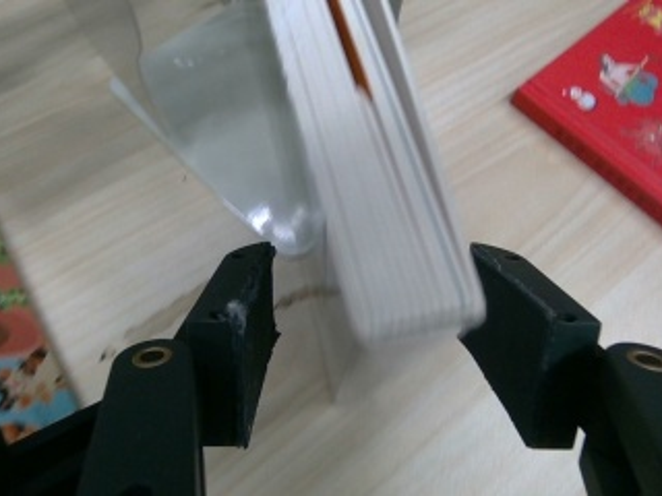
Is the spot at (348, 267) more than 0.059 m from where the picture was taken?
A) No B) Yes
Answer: B
